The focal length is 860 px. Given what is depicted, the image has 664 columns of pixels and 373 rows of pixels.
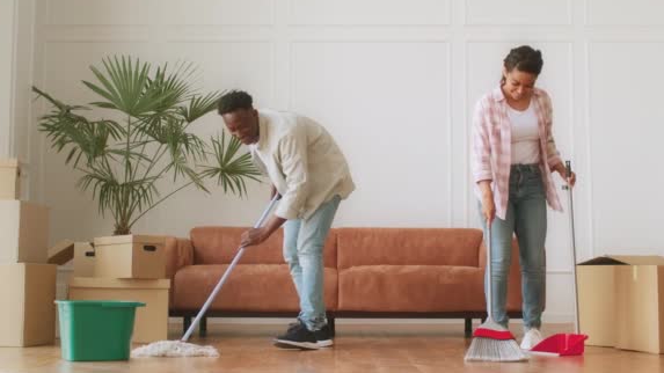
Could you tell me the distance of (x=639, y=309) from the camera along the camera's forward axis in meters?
3.40

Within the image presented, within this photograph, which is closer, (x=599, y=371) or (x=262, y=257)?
(x=599, y=371)

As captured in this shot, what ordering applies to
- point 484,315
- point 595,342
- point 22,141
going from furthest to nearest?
point 22,141 → point 484,315 → point 595,342

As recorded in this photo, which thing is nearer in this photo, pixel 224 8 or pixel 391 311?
pixel 391 311

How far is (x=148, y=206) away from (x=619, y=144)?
9.90 feet

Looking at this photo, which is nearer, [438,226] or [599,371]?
[599,371]

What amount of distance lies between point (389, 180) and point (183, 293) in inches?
66.1

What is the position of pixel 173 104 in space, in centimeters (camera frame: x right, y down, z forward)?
(-92, -47, 496)

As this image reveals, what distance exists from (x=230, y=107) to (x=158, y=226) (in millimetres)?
2550

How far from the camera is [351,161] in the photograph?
549 centimetres

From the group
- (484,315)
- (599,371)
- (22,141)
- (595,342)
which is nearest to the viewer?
(599,371)

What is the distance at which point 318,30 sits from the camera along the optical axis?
5.56 metres

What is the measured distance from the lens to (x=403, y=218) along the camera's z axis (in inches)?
215

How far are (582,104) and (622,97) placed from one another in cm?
26

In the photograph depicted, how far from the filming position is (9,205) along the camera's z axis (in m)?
3.60

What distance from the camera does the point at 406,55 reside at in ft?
18.2

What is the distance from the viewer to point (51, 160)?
551cm

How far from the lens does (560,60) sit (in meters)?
5.51

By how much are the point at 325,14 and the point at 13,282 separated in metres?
2.82

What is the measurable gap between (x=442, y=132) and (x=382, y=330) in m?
1.41

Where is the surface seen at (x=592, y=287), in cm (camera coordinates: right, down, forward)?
(113, 44, 372)

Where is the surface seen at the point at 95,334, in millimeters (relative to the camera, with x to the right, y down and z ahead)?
(-783, 489, 2846)

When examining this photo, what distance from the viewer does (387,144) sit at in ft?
18.1
